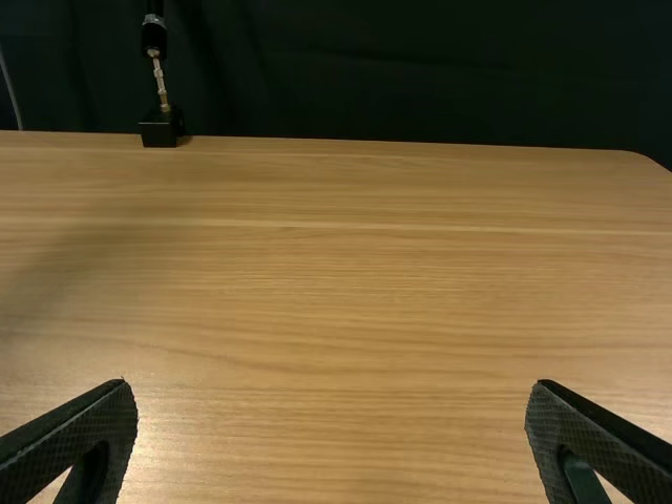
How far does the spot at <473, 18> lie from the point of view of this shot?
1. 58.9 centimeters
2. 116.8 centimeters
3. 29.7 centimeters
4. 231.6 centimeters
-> 1.
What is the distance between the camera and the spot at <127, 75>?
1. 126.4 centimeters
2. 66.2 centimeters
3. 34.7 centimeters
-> 2.
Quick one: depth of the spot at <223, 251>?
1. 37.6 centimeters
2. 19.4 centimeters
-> 1.
